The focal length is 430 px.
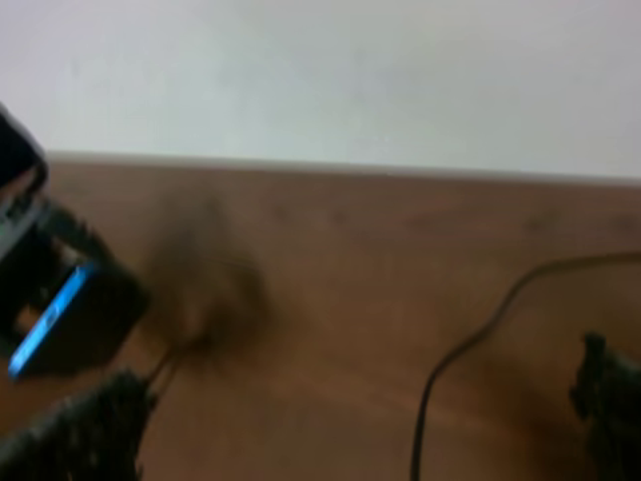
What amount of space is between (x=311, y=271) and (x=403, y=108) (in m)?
0.24

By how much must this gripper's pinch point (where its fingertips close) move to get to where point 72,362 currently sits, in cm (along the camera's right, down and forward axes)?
(-17.1, 4.8, 20.5)

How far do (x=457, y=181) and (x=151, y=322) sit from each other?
425 mm

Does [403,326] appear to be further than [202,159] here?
No

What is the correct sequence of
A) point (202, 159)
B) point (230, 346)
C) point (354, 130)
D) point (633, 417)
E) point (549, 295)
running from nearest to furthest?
point (633, 417) < point (549, 295) < point (230, 346) < point (354, 130) < point (202, 159)

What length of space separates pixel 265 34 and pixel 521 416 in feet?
1.68

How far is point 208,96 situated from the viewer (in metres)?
0.65

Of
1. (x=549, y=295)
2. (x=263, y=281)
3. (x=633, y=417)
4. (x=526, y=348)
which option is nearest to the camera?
(x=633, y=417)

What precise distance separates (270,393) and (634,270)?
38.2 cm

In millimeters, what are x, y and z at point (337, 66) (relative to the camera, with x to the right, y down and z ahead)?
(22, -221, 547)

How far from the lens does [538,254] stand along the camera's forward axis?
1.508 feet

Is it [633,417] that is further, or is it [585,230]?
[585,230]

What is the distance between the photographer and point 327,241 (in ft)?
1.80

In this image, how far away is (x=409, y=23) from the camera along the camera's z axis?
0.48 meters

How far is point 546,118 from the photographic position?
49.9cm

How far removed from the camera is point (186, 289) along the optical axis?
542mm

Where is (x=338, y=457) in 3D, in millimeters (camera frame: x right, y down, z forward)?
(15, 178, 355)

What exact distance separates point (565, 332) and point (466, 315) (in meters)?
0.09

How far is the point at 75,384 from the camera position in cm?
47.3

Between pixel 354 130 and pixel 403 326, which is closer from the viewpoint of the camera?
pixel 403 326

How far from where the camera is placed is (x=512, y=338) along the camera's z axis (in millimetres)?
396

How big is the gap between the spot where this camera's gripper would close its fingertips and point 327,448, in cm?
30.3

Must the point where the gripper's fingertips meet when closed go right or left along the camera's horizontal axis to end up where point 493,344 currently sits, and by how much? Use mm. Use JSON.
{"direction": "right", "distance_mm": 157}

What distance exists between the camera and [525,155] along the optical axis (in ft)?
1.77

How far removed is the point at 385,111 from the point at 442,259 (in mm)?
215

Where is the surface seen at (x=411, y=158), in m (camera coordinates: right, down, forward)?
(0.129, -0.115, 0.602)

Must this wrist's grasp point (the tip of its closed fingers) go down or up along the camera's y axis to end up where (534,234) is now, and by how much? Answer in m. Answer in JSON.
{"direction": "up", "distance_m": 0.041}
